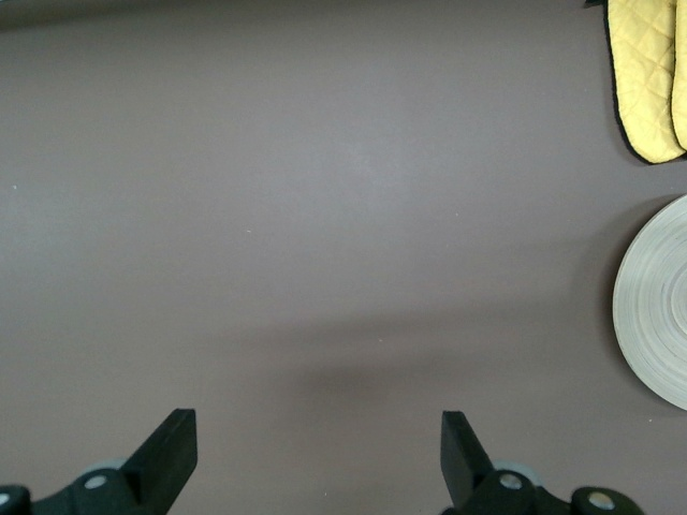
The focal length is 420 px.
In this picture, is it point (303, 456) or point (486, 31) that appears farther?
point (303, 456)

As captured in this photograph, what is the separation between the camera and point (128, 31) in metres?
0.552

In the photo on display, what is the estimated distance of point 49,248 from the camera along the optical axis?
1.897 feet

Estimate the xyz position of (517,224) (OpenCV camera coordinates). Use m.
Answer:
(0.224, -0.049, 0.544)

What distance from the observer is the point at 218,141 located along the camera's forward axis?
0.556 m

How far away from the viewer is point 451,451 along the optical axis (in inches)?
5.25

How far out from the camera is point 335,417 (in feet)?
1.880

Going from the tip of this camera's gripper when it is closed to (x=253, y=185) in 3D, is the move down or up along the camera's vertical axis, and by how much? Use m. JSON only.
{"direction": "up", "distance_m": 0.165}

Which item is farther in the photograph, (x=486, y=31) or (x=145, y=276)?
(x=145, y=276)

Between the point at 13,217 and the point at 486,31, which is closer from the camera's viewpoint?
the point at 486,31

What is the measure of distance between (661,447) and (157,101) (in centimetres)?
82.3

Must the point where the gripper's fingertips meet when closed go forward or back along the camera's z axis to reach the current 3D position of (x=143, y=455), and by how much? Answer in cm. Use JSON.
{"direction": "back", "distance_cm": 4.7}

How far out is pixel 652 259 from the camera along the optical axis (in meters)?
0.522

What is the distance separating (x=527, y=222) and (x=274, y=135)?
0.353m

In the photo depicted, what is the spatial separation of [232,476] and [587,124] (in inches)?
26.67

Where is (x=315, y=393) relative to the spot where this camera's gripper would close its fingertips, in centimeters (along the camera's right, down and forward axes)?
(-3.3, 11.8, 40.8)

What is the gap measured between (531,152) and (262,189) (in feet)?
1.168

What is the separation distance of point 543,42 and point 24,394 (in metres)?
0.861

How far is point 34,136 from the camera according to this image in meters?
0.568

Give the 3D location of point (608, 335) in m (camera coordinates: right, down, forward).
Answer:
(0.347, 0.097, 0.549)

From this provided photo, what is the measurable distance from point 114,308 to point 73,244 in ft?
0.348

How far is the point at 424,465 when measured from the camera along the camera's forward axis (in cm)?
57.2

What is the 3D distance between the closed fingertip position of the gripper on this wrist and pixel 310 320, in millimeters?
402

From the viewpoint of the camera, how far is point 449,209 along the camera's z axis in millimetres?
546

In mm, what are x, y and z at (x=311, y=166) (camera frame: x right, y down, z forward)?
(-46, -126, 551)
